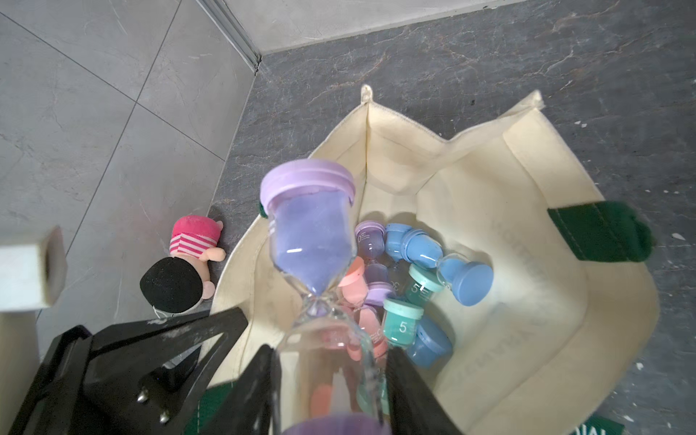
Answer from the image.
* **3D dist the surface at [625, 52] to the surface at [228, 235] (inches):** 27.0
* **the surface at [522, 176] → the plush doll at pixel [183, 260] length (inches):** 19.7
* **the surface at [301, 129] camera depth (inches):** 20.6
